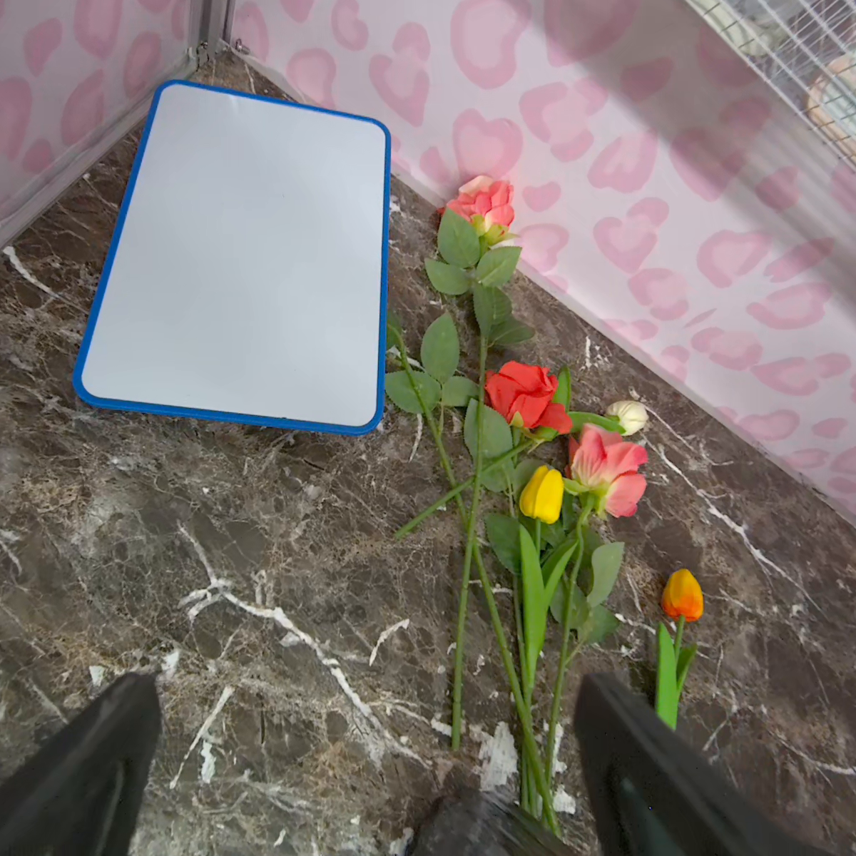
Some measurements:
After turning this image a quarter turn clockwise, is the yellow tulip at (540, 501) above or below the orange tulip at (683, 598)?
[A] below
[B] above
[B]
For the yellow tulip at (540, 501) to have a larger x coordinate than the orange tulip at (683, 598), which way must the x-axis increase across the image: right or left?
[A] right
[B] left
[B]
